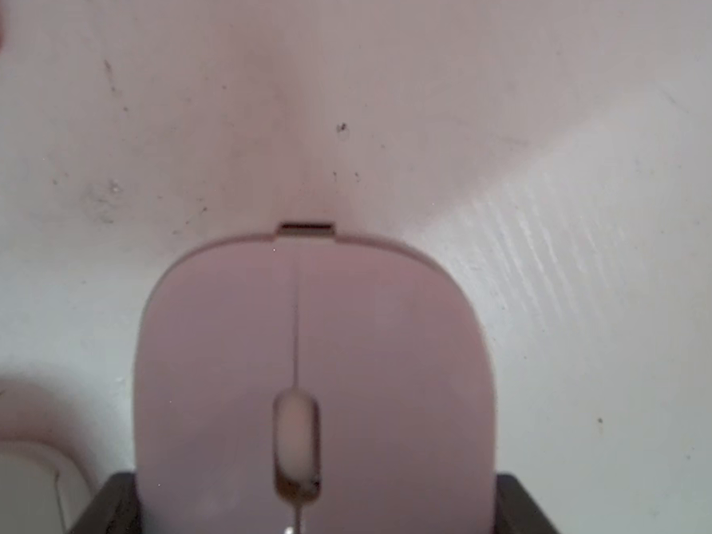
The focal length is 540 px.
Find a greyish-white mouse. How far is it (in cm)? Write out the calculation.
Position in the image: (314, 373)
Edge pixels: (136, 454), (494, 454)
Apparent size = 494 - 136 = 358 px
Physical size ≈ 5.1 cm
Depth = focal length · physical size / apparent size = 540 · 5.1 / 358 = 7.7 cm
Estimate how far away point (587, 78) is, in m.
0.138
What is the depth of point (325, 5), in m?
0.127
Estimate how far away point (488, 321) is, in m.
0.150
